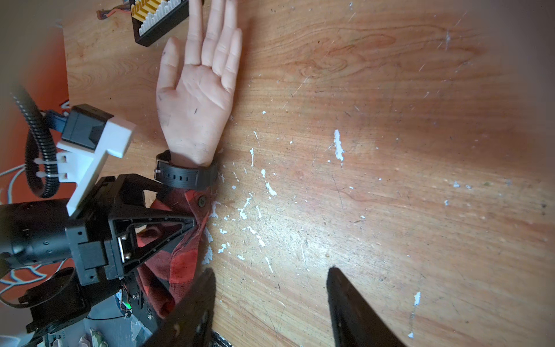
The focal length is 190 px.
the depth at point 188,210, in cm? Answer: 23
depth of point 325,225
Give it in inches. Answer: 8
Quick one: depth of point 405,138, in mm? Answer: 161
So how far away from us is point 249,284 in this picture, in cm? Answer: 26
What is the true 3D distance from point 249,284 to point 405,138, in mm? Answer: 243
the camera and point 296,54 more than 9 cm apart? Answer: Yes.
